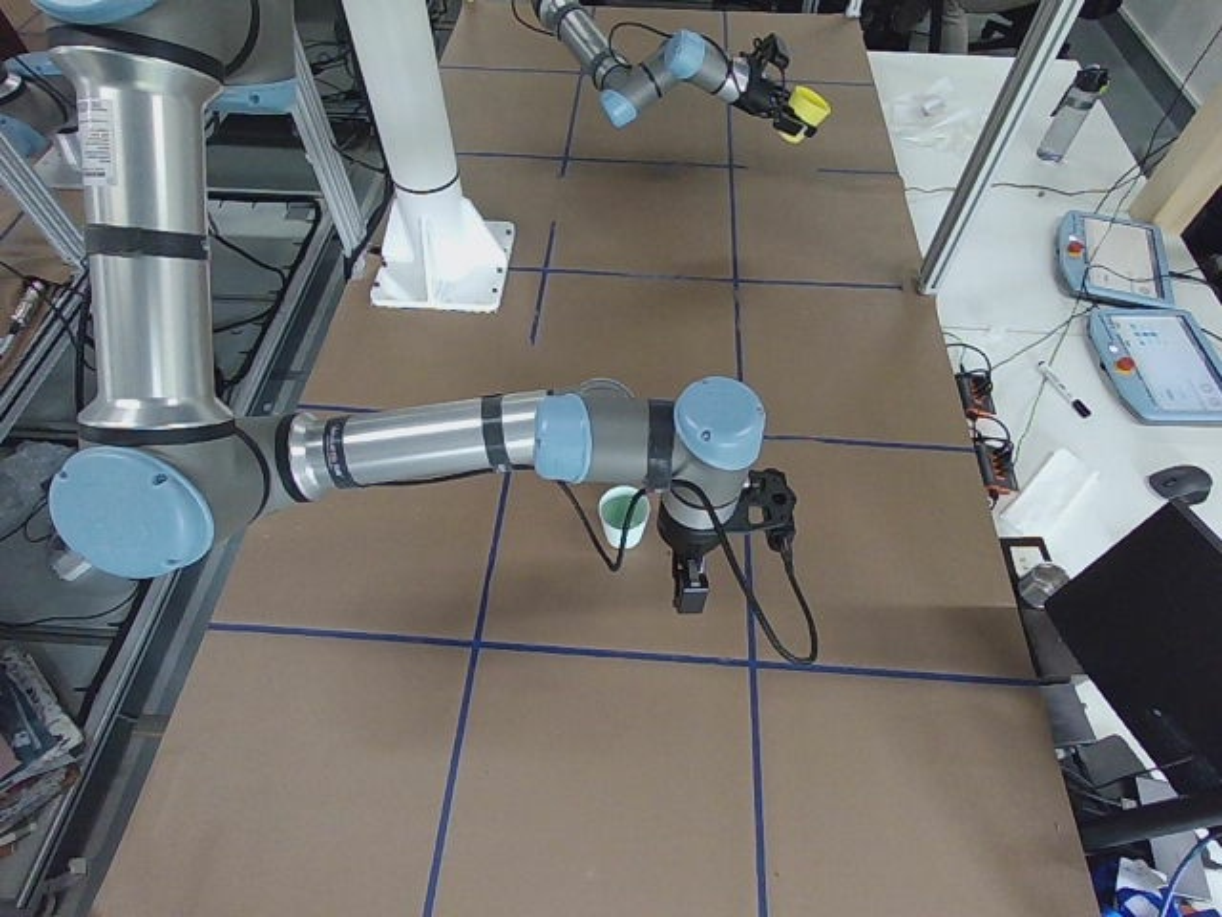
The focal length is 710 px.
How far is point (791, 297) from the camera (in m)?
1.439
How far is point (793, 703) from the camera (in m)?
0.976
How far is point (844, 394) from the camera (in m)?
1.292
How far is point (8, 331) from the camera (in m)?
1.395
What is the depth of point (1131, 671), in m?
0.876
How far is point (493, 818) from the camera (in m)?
0.894
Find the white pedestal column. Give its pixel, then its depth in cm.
(436, 249), 136.9 cm
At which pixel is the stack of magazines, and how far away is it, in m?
(41, 742), 1.520 m
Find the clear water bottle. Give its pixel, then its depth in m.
(1093, 79), 1.740 m
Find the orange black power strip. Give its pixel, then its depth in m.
(990, 442), 1.295 m
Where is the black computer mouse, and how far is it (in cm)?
(1192, 484), 127.6 cm
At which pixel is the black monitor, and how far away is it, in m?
(1142, 616), 0.826 m
